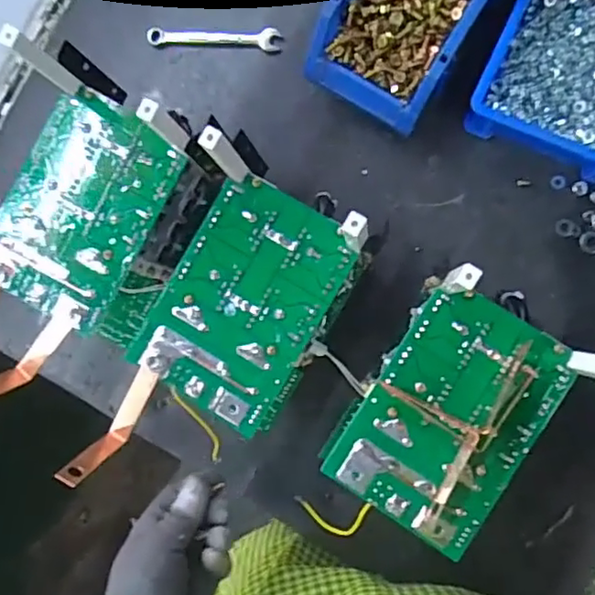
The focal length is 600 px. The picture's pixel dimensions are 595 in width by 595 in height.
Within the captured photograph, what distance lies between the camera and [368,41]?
0.514 metres

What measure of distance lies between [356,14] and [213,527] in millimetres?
431

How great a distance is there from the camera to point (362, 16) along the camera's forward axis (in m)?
0.514

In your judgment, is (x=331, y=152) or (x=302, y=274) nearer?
(x=302, y=274)

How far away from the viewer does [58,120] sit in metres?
0.453

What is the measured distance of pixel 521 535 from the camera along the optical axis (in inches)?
21.01

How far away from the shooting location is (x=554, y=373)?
408 millimetres

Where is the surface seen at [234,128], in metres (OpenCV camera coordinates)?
(-0.060, -0.161, 0.570)

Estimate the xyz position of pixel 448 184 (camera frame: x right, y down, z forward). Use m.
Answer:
(0.140, -0.104, 0.552)

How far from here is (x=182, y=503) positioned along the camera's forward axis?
17.60 inches

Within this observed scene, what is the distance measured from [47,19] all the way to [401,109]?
1.232ft

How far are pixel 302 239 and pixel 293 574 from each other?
29.6cm

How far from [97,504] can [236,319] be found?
1.011m

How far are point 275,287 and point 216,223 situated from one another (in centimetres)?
6.5

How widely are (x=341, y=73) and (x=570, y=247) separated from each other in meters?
0.257

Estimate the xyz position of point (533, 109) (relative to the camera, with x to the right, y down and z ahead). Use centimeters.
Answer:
(20.4, -16.3, 51.8)

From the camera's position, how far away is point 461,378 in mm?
416

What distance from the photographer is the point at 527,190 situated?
543 millimetres

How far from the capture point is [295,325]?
0.432 meters

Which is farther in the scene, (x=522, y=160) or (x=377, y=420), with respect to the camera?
(x=522, y=160)

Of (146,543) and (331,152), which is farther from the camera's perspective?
(331,152)
